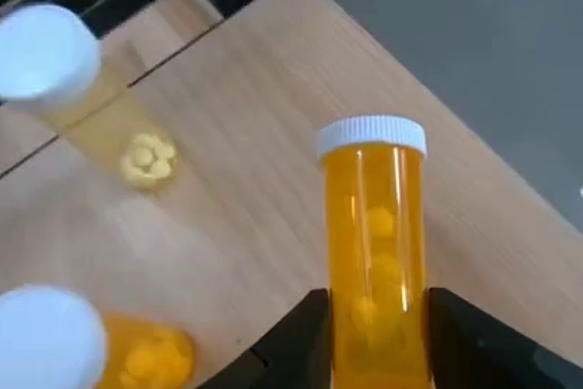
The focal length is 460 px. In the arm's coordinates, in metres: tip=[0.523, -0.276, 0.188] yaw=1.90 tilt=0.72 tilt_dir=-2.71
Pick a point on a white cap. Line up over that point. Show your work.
White cap: at (33, 346)
Spot straight below the gripper: (386, 306)
Offset right in the picture ≈ -0.067 m
Offset up in the picture ≈ -0.012 m
Picture right, in the arm's axes = (cos(yaw), sin(yaw)) = (cos(1.90), sin(1.90)) = (-0.323, 0.946)
Picture up, in the arm's axes = (-sin(yaw), cos(yaw)) = (-0.946, -0.323)
Move = offset right * picture right + offset up * picture up = -0.067 * (-0.323, 0.946) + (-0.012) * (-0.946, -0.323) = (0.033, -0.060) m
Target = tip + move = (0.523, -0.276) + (0.033, -0.060) = (0.556, -0.336) m
Distance to move = sqrt(0.033^2 + (-0.060)^2) = 0.068 m
Lined up already (within 0.02 m)? 0.068 >= 0.02, so no
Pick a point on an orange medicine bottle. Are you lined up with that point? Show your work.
Orange medicine bottle: at (371, 144)
Spot straight below the gripper: (386, 306)
Offset right in the picture ≈ -0.003 m
Offset up in the picture ≈ 0.032 m
Picture right, in the arm's axes = (cos(yaw), sin(yaw)) = (cos(1.90), sin(1.90)) = (-0.323, 0.946)
Picture up, in the arm's axes = (-sin(yaw), cos(yaw)) = (-0.946, -0.323)
Move = offset right * picture right + offset up * picture up = -0.003 * (-0.323, 0.946) + 0.032 * (-0.946, -0.323) = (-0.029, -0.013) m
Target = tip + move = (0.523, -0.276) + (-0.029, -0.013) = (0.494, -0.289) m
Distance to move = sqrt((-0.029)^2 + (-0.013)^2) = 0.032 m
Lined up (within 0.02 m)? 0.032 >= 0.02, so no
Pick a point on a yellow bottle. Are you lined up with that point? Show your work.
Yellow bottle: at (39, 69)
Spot straight below the gripper: (386, 306)
Offset right in the picture ≈ -0.079 m
Offset up in the picture ≈ 0.051 m
Picture right, in the arm's axes = (cos(yaw), sin(yaw)) = (cos(1.90), sin(1.90)) = (-0.323, 0.946)
Picture up, in the arm's axes = (-sin(yaw), cos(yaw)) = (-0.946, -0.323)
Move = offset right * picture right + offset up * picture up = -0.079 * (-0.323, 0.946) + 0.051 * (-0.946, -0.323) = (-0.023, -0.091) m
Target = tip + move = (0.523, -0.276) + (-0.023, -0.091) = (0.500, -0.367) m
Distance to move = sqrt((-0.023)^2 + (-0.091)^2) = 0.094 m
Lined up (within 0.02 m)? 0.094 >= 0.02, so no
